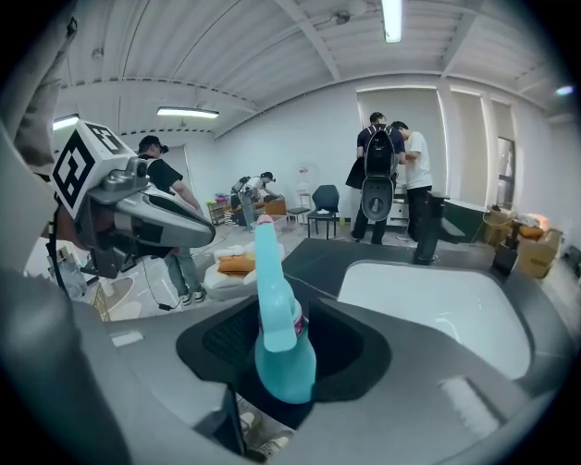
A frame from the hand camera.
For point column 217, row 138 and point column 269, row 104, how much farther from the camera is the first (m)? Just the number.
1.15
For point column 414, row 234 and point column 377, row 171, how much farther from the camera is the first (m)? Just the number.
0.27
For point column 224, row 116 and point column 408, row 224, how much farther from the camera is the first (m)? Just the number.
0.94
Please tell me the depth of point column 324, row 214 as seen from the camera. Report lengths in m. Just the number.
1.96
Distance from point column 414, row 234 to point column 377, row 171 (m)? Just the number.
0.99
